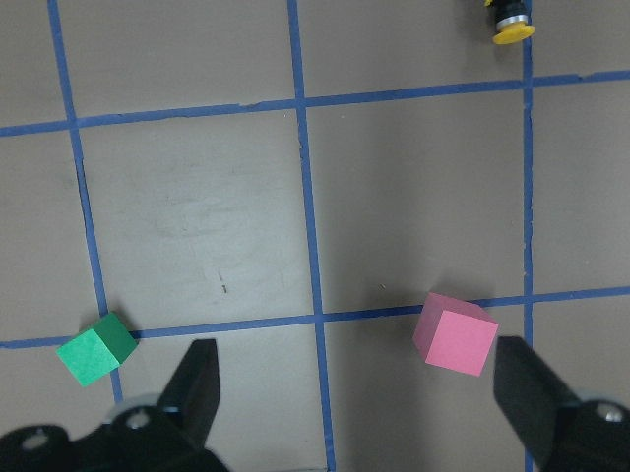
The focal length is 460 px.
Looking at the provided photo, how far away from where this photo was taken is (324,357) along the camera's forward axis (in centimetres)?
52.6

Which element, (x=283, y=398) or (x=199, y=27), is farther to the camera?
(x=283, y=398)

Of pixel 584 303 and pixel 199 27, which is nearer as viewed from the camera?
pixel 199 27

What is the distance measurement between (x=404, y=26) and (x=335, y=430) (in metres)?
0.457

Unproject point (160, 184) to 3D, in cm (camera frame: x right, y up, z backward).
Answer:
(-17.0, 5.8, -49.5)

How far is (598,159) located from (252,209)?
1.238 feet

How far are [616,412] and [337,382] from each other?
452 millimetres

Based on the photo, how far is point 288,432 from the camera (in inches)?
21.26

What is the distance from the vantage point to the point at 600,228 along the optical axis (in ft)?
1.645

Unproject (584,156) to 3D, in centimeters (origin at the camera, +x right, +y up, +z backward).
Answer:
(28.7, 8.7, -49.0)

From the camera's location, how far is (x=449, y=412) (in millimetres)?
538

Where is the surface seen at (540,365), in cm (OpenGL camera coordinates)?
(5.9, -3.4, -12.1)

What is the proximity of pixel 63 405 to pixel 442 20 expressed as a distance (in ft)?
1.979

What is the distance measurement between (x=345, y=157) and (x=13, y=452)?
433mm

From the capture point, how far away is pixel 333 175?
0.494m

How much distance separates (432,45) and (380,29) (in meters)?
0.057

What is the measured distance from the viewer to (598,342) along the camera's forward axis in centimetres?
52.3

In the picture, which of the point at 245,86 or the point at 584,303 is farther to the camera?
the point at 584,303

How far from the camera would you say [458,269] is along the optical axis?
1.672ft

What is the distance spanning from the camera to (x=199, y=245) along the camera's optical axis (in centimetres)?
50.6

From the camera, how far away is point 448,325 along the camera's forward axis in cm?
46.4
